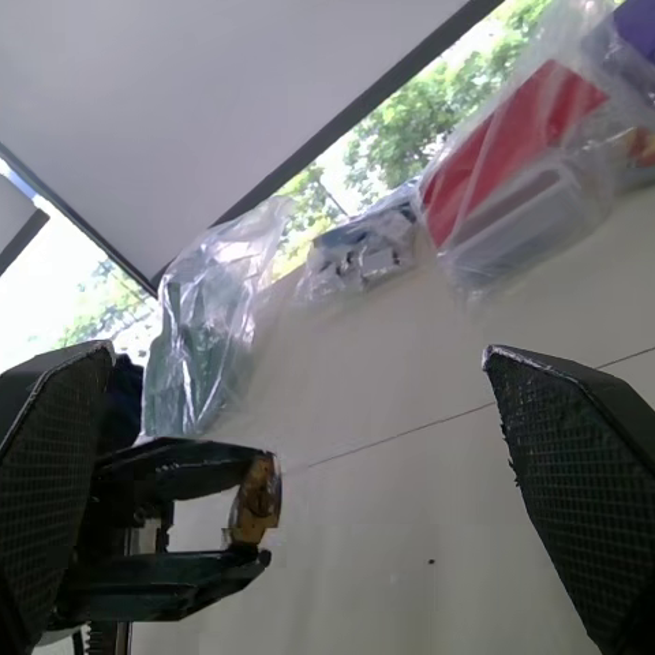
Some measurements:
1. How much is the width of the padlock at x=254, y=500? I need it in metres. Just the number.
0.014
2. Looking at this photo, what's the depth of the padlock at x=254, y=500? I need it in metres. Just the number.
0.159
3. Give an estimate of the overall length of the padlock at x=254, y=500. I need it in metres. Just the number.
0.028
